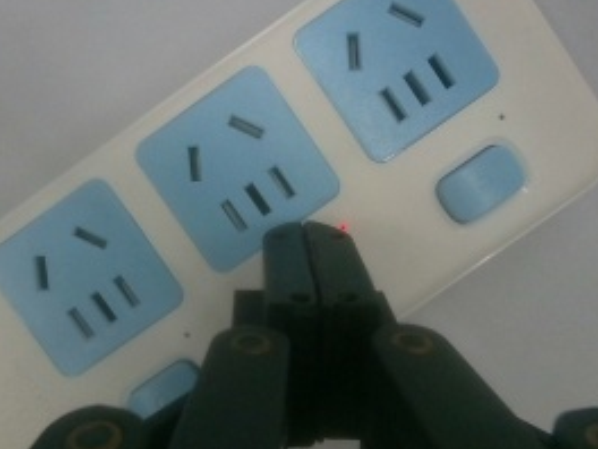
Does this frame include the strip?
yes
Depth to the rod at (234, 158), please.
I don't see the rod anywhere in the frame.
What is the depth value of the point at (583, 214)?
0.144 m
